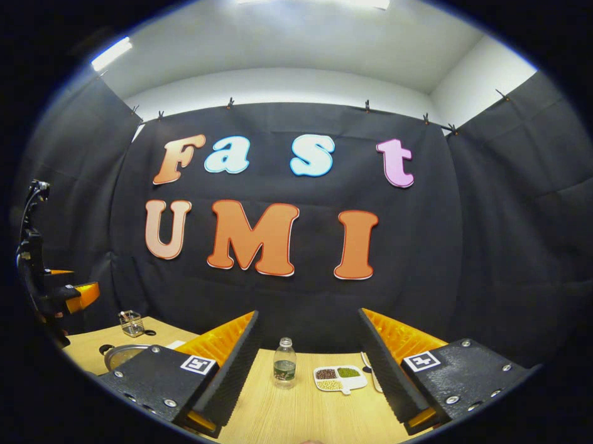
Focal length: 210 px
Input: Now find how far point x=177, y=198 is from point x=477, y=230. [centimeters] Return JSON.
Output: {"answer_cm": 139.6}
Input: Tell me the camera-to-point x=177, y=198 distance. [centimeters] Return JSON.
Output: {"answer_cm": 77.6}
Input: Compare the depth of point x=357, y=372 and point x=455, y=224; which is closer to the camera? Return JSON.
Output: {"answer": "point x=357, y=372"}
